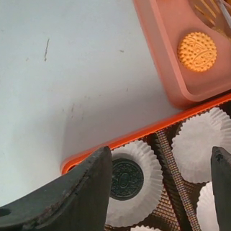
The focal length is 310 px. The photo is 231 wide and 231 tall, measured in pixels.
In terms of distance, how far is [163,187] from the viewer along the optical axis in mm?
342

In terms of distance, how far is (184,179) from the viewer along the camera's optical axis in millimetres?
356

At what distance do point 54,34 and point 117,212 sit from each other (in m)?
0.208

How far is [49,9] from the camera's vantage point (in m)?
0.358

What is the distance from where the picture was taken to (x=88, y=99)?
0.360 metres

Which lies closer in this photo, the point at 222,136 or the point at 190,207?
the point at 190,207

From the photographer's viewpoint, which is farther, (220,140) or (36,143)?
(220,140)

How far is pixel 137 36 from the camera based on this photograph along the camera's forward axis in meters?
0.375

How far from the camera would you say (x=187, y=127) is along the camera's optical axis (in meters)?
0.363

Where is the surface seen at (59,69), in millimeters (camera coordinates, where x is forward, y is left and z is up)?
(356, 60, 51)

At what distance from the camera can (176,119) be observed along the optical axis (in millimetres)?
322

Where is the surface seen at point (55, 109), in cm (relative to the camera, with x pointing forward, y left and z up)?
(35.2, 6.3, 0.6)

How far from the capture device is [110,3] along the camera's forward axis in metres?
0.371

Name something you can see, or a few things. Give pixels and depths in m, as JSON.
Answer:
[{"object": "black cookie", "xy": [126, 178], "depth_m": 0.345}]

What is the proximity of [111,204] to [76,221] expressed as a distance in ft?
0.848

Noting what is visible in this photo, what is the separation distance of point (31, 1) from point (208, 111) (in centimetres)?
23.6

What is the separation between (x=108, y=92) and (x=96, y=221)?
0.258 metres
